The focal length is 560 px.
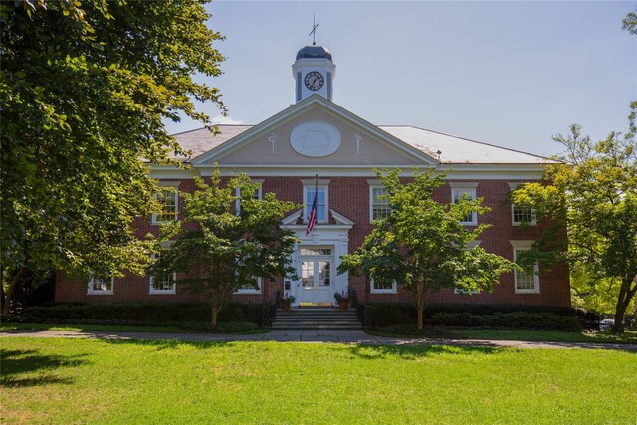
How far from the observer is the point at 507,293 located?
24812 millimetres

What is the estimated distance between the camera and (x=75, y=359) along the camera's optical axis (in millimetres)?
11625

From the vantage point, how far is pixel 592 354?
540 inches

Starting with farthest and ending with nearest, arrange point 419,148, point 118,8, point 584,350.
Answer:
1. point 419,148
2. point 584,350
3. point 118,8

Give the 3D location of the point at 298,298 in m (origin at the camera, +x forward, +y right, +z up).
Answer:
(24.09, -0.88, -3.71)

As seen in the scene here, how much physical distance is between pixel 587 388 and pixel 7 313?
2243cm

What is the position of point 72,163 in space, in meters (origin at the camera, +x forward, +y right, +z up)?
(7.28, -3.23, 0.64)

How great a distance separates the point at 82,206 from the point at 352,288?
16088 mm

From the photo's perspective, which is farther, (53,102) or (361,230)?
(361,230)

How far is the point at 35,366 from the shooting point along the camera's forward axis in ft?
35.5

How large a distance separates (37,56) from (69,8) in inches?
41.2

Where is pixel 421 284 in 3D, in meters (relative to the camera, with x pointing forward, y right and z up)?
(18.75, 3.48, -2.42)

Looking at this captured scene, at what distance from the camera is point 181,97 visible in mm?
8570

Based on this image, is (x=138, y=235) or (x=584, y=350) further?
(x=138, y=235)

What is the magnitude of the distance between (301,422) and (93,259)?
6.08 metres

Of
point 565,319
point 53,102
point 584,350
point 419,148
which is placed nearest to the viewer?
point 53,102

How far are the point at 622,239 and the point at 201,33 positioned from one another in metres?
15.6

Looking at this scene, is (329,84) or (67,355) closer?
(67,355)

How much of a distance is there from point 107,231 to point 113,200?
8.29ft

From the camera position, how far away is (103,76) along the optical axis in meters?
7.24

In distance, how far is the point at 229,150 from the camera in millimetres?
24906

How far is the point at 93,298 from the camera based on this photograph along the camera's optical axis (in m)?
24.4

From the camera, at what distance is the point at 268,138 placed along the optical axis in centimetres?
2514
